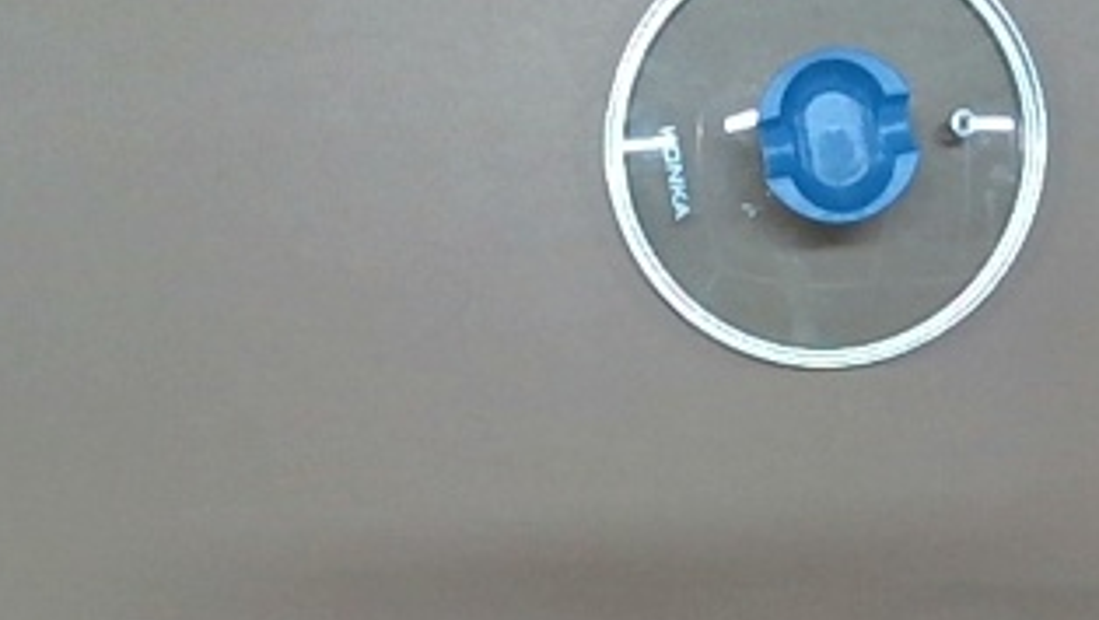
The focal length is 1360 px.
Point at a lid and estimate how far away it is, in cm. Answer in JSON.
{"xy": [820, 155], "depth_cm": 48.0}
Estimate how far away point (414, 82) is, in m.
0.526
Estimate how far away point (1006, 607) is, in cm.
55.5
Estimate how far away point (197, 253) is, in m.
0.535
